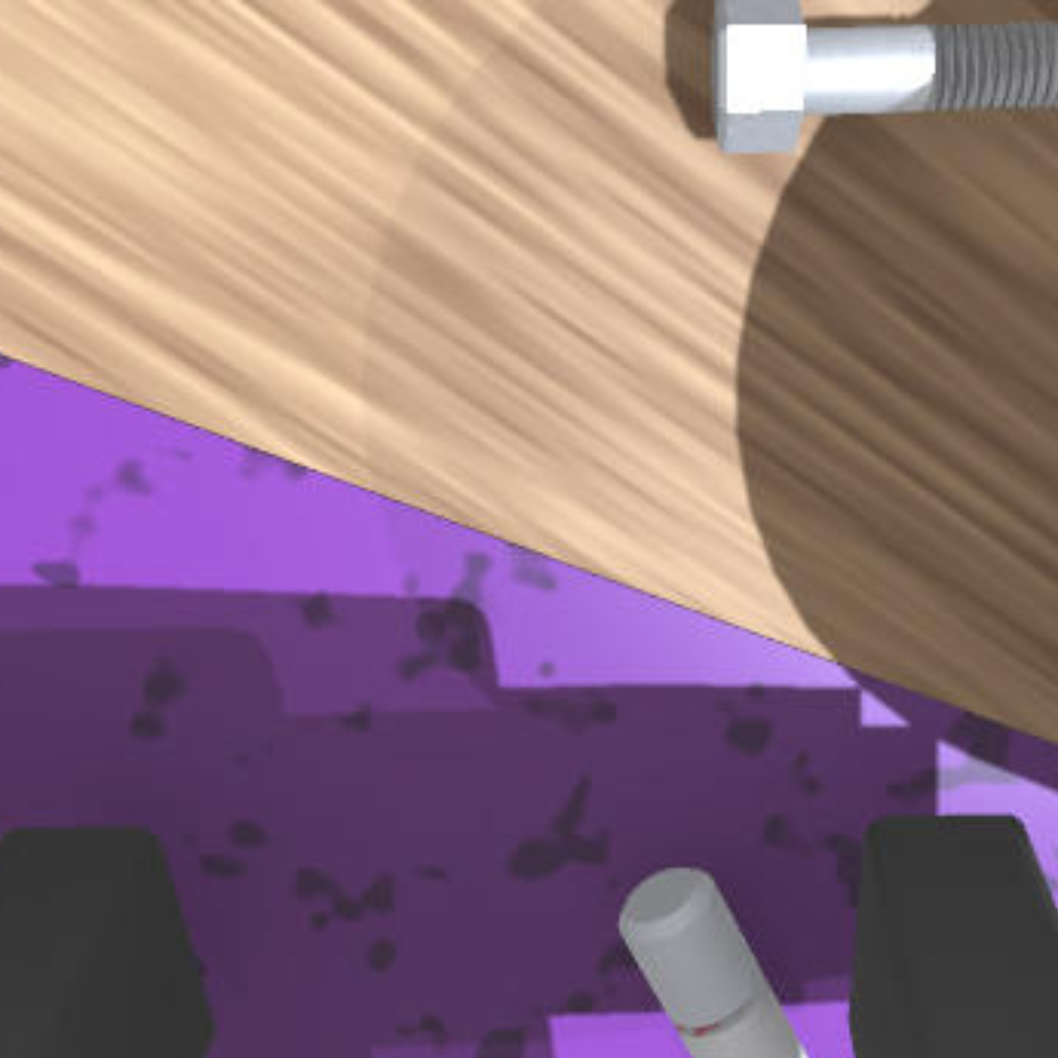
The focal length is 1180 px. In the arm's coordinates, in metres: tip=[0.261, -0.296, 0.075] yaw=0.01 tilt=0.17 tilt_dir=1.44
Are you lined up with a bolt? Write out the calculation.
Bolt: pixel (890, 69)
Spot straight below the gripper: (530, 877)
Offset right in the image ~ 0.025 m
Offset up in the image ~ 0.059 m
Image right, in the arm's axes = (cos(yaw), sin(yaw)) = (cos(0.01), sin(0.01)) = (1.000, 0.010)
Image up, in the arm's axes = (-sin(yaw), cos(yaw)) = (-0.010, 1.000)
Move = offset right * image right + offset up * image up = 0.025 * (1.000, 0.010) + 0.059 * (-0.010, 1.000) = (0.024, 0.059) m
New position = tip + move = (0.261, -0.296) + (0.024, 0.059) = (0.285, -0.237) m
Distance to move = sqrt(0.024**2 + 0.059**2) = 0.064 m
Lined up (within 0.02 m)? 0.064 >= 0.02, so no
